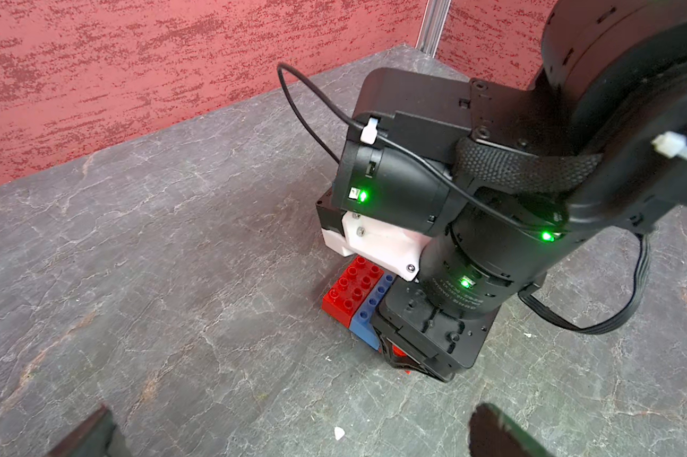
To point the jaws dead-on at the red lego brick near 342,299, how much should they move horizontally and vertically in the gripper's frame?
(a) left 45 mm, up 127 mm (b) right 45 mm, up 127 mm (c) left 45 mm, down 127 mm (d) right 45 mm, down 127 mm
(d) right 45 mm, down 127 mm
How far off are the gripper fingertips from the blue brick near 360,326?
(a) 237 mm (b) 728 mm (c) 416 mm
(a) 237 mm
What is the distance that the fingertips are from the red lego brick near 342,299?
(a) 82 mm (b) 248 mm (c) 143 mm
(b) 248 mm
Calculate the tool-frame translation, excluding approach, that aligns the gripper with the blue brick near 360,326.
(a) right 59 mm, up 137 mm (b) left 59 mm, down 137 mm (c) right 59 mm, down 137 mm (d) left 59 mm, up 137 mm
(c) right 59 mm, down 137 mm
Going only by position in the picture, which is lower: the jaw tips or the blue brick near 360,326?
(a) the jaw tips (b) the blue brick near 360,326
(a) the jaw tips
